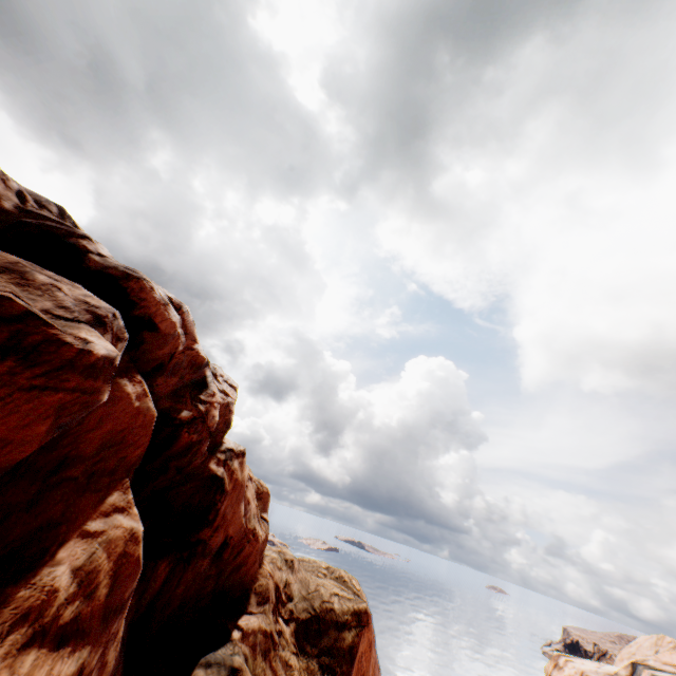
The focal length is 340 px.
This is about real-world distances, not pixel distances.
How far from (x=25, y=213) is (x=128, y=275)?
2660mm

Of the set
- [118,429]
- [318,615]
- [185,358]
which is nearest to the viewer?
[118,429]

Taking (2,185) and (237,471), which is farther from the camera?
(237,471)

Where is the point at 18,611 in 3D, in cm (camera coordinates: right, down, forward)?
(-484, 414, 512)

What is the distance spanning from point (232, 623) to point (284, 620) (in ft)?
15.4

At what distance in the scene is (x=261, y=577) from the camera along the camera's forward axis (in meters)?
16.1

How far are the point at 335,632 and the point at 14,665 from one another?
16.2 m

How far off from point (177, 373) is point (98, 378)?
600cm

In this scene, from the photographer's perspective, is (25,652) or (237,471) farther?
(237,471)

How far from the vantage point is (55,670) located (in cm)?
529

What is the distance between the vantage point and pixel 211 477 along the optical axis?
496 inches

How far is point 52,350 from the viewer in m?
4.92

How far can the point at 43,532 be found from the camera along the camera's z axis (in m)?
6.13

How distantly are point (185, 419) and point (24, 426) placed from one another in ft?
22.8

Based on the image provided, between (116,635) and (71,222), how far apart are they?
1098 centimetres

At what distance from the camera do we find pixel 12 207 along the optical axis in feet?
26.8

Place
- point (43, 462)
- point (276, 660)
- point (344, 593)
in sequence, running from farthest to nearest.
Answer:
point (344, 593) → point (276, 660) → point (43, 462)

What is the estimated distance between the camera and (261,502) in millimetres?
20047

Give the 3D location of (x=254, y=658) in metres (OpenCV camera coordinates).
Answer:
(-3.14, 11.99, 12.64)

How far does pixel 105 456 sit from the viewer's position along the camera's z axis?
7.80 m

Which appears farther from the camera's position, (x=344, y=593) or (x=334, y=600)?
(x=344, y=593)

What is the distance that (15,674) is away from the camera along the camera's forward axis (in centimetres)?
475

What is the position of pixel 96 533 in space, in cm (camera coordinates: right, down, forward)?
(-494, 401, 691)
